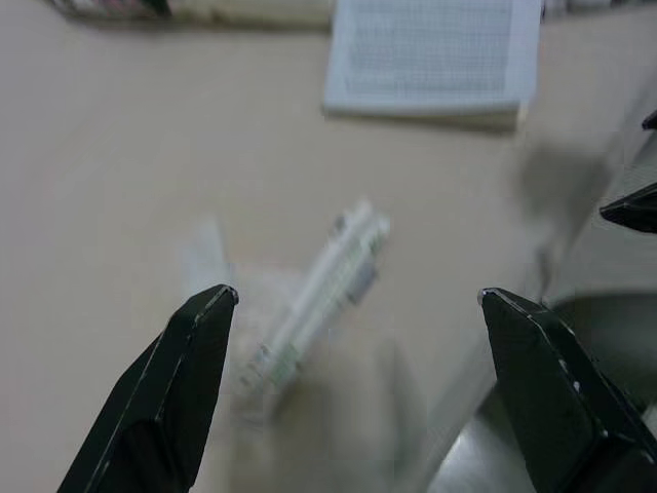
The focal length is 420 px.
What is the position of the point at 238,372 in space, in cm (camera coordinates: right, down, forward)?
(-4.9, 6.7, 22.0)

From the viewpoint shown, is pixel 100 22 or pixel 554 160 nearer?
pixel 554 160

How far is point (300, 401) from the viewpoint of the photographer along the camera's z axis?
0.697 feet

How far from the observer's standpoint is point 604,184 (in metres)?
0.265

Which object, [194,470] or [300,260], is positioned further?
[300,260]

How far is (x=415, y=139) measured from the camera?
28.7cm

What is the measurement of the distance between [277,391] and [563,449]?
16.4 cm

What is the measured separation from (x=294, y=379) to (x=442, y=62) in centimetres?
22.6

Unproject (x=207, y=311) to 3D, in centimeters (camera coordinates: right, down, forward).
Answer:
(-2.7, 1.4, 9.0)

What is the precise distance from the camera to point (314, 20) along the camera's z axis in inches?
12.67

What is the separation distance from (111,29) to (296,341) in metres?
0.339

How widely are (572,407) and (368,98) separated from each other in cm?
25.3

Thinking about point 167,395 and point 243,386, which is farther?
point 243,386

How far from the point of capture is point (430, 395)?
21.6 cm

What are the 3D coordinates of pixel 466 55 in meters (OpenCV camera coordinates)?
(0.091, -0.128, 0.283)

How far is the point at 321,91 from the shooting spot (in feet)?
1.024

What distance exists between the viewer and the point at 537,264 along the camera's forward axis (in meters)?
0.246

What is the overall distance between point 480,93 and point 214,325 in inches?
9.74

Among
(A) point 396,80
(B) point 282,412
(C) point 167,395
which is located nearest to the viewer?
(C) point 167,395

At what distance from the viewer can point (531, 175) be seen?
10.66 inches

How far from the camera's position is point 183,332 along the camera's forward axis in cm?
8.1

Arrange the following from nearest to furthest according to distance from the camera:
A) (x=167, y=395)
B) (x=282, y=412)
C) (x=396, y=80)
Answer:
(x=167, y=395)
(x=282, y=412)
(x=396, y=80)

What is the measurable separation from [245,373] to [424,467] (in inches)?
3.98
